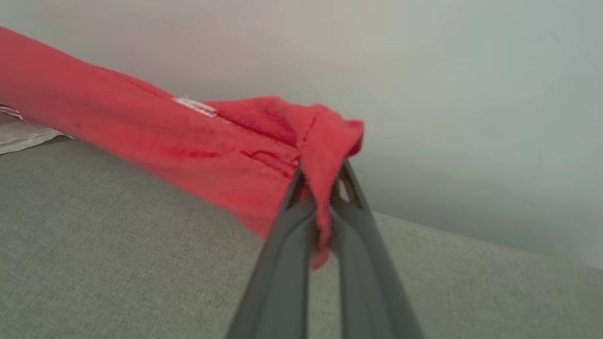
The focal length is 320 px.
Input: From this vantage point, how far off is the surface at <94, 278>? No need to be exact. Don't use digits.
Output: twenty-two centimetres
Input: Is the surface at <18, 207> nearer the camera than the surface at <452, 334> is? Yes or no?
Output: no
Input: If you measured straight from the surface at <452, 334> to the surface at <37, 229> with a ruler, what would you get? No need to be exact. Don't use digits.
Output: twenty-nine centimetres
